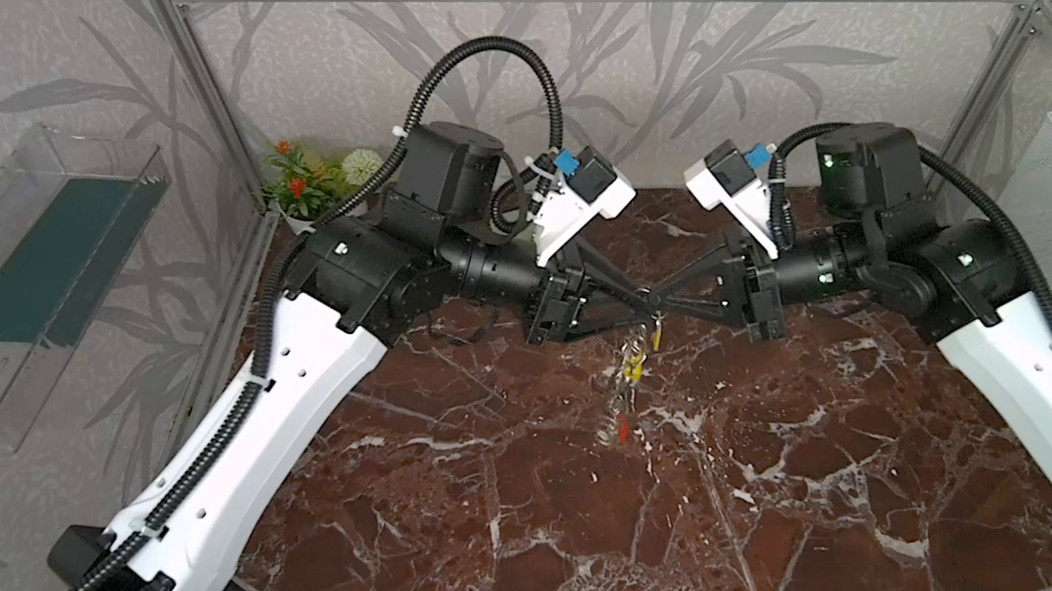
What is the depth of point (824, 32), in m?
1.045
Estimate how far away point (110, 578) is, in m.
0.383
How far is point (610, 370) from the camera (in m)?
1.009
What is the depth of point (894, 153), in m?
0.495
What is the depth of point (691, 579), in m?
0.829
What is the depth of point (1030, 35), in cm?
99.4
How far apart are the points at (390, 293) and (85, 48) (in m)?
0.663
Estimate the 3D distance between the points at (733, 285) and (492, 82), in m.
0.663
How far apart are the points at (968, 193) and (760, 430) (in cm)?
53.1
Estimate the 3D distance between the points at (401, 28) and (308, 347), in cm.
71.0
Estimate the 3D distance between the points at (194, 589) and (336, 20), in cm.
82.6
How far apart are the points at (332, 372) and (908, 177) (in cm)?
41.6
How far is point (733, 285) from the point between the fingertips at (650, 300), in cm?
7.0
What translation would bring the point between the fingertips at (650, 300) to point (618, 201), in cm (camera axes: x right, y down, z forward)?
-3.1, -7.8, -6.1
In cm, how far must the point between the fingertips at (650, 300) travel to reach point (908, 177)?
21.5
